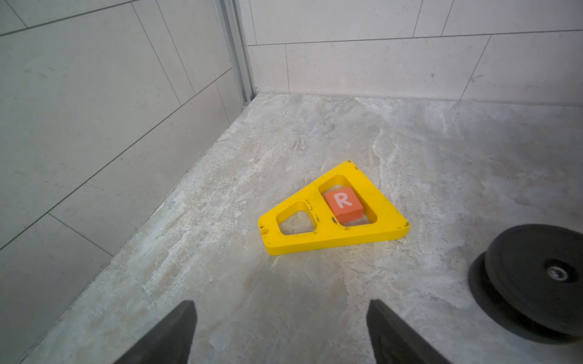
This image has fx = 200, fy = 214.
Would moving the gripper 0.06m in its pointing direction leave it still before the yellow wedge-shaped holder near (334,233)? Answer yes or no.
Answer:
yes
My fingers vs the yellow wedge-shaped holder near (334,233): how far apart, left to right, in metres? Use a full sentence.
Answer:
To line the gripper up with the yellow wedge-shaped holder near (334,233), it needs to move 0.043m to the right.
